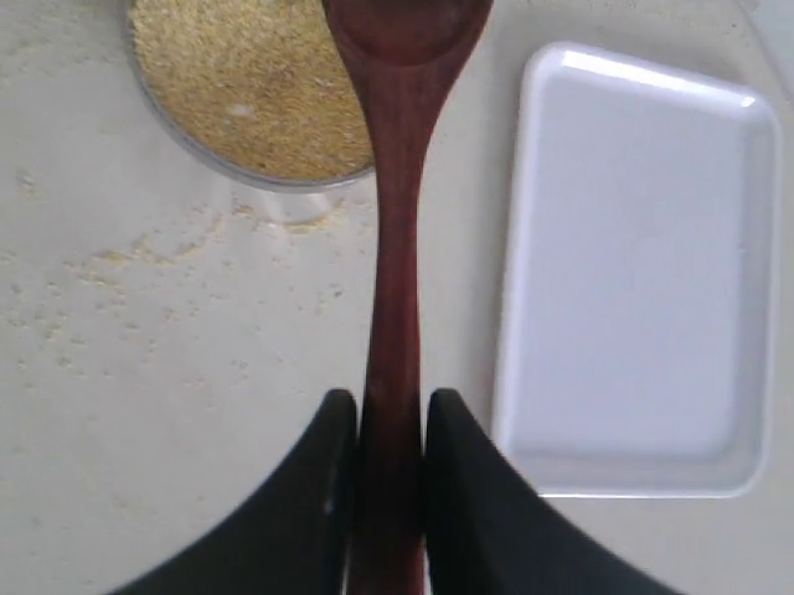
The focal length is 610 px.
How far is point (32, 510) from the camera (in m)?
0.27
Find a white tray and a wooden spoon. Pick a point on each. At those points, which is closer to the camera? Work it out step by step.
White tray: pixel (635, 343), depth ≈ 37.7 cm
Wooden spoon: pixel (403, 48), depth ≈ 12.2 cm
Comparison: 12.2 < 37.7
Answer: wooden spoon
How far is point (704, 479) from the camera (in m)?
0.38
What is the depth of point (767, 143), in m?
0.42
